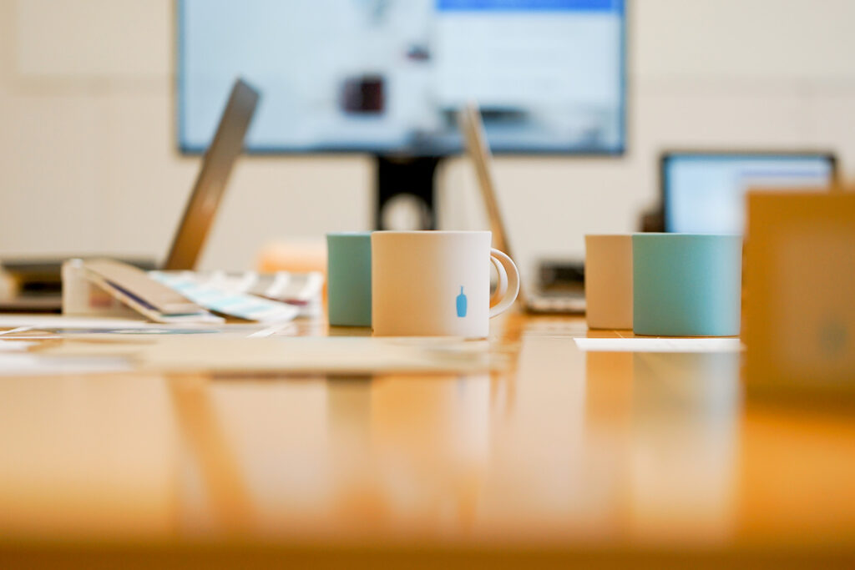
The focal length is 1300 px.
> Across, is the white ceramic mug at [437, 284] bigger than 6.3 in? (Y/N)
N
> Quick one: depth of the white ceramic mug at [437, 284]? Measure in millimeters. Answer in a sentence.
The white ceramic mug at [437, 284] has a depth from the camera of 975 mm.
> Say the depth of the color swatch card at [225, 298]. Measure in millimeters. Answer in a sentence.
The color swatch card at [225, 298] appears at a camera distance of 1234 mm.
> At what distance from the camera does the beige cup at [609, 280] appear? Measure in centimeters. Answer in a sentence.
The estimated depth of the beige cup at [609, 280] from the camera is 113.3 cm.
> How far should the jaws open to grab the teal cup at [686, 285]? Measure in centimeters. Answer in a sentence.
Edge to edge, the teal cup at [686, 285] spans 8.6 cm.
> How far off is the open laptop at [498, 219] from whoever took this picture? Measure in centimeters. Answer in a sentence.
From where the picture was taken, the open laptop at [498, 219] is about 141.6 cm away.
